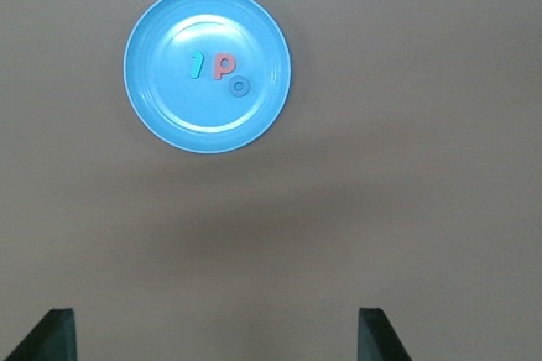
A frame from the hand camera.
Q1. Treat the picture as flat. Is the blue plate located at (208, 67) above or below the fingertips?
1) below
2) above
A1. 2) above

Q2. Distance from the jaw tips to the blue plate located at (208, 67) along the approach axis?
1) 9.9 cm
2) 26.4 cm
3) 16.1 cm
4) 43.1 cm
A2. 4) 43.1 cm

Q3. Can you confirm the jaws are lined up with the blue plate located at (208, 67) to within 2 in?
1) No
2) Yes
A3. 1) No

